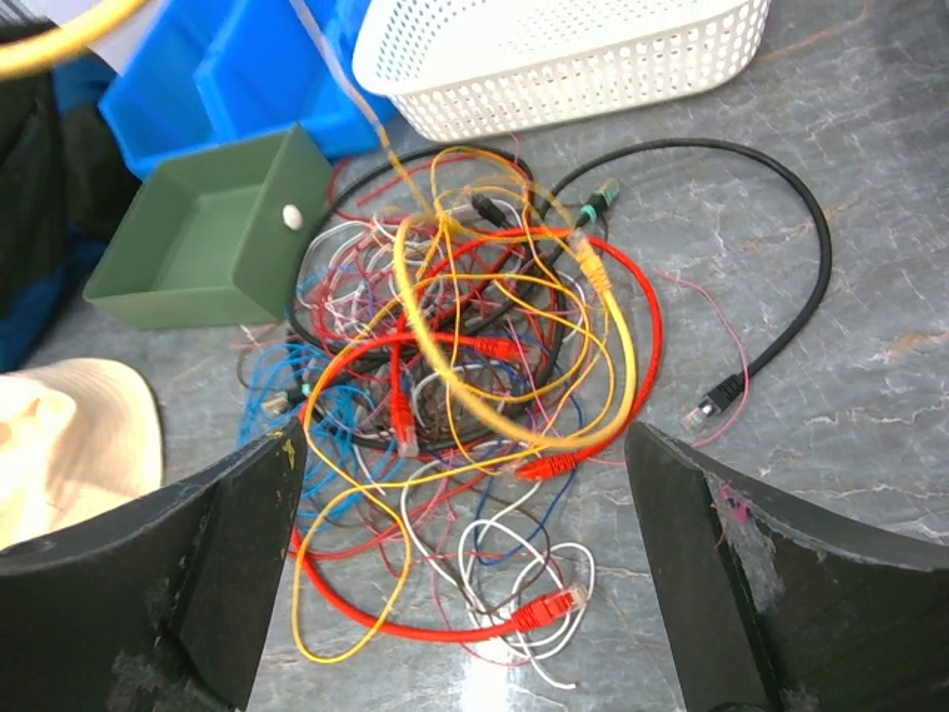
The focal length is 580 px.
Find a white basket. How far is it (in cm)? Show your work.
Pixel: (541, 67)
Endpoints: (355, 70), (740, 70)
Size in pixels = 740 - 355 = 385 px
True size ≈ 31.5 cm
Depth = focal length · true size / size in pixels = 580 · 31.5 / 385 = 47.5 cm
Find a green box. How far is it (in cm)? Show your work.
Pixel: (202, 252)
Endpoints: (176, 326), (242, 141)
Size in pixels = √((242 - 176)² + (326 - 141)²) = 196 px
True size ≈ 19.8 cm
Depth = focal length · true size / size in pixels = 580 · 19.8 / 196 = 58.6 cm
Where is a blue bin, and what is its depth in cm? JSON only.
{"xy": [226, 70], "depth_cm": 56.7}
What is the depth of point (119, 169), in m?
0.641
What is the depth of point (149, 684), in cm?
7.8
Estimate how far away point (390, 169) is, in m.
0.560
